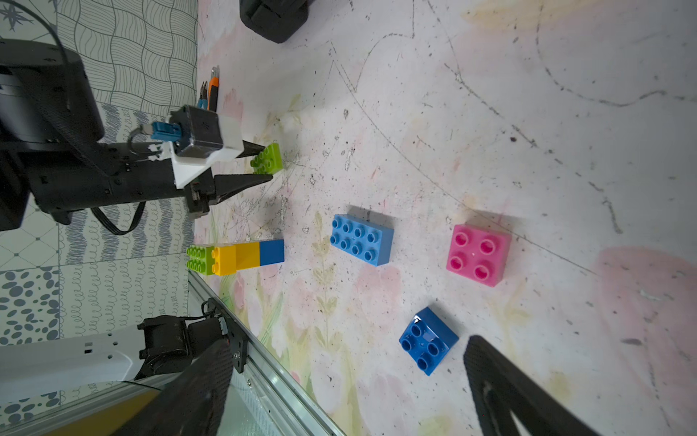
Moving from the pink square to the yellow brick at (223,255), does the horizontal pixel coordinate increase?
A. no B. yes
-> A
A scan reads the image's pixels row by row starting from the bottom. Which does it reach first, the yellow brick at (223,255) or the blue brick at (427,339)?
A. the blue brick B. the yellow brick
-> A
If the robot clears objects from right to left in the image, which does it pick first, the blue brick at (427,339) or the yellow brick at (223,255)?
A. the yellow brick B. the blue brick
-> B
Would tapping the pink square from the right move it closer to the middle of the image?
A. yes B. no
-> A
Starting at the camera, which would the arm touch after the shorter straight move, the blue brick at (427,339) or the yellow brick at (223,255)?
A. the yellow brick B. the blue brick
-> B
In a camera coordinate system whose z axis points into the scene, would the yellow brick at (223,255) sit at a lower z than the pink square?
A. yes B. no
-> B
